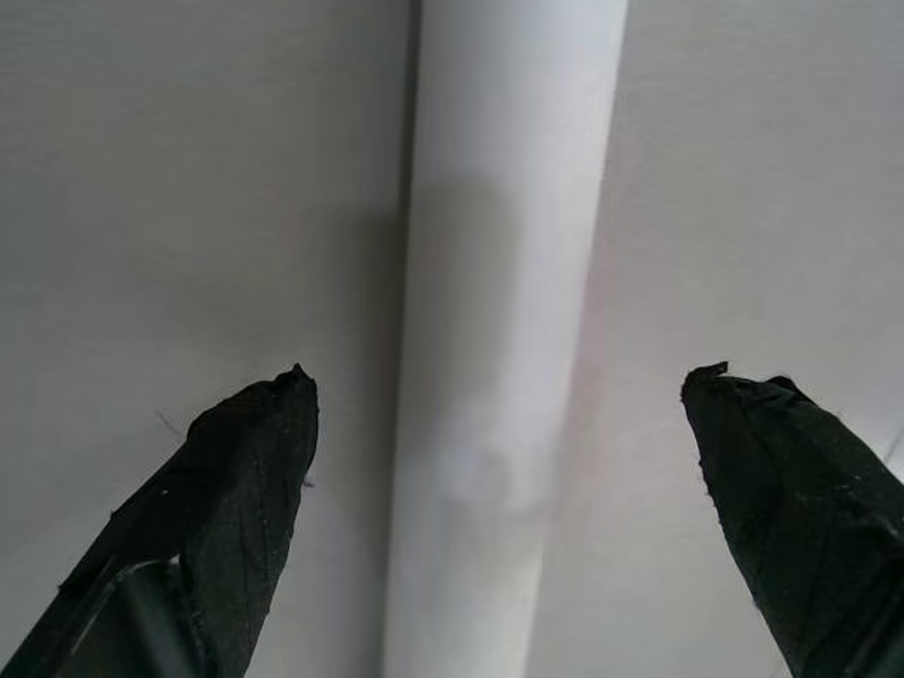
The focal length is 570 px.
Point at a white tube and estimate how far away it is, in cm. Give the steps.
Position in the image: (490, 458)
Endpoints: (405, 333), (575, 343)
Apparent span = √((575 − 405)² + (343 − 333)²) = 170 px
True span ≈ 4.0 cm
Depth = focal length × true span ÷ apparent span = 570 × 4.0 ÷ 170 = 13.4 cm
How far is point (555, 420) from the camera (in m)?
0.138
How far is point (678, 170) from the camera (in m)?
0.129
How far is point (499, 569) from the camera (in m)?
0.141
